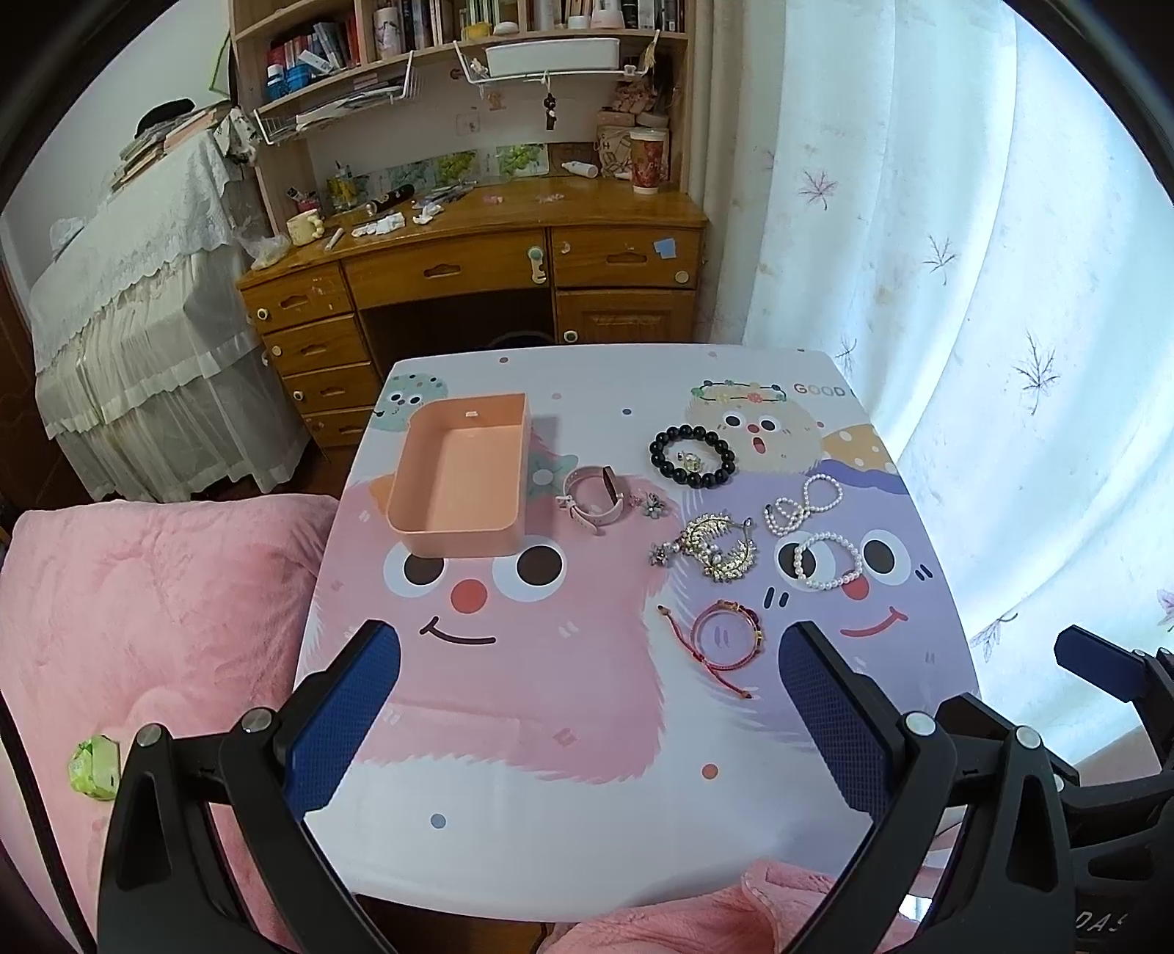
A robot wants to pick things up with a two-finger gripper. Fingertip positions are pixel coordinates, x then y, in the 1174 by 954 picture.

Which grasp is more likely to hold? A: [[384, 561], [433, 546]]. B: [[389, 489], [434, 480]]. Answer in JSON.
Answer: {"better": "B", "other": "finger_hits_object"}

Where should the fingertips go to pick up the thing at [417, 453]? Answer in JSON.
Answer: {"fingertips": [[390, 473], [438, 476]]}

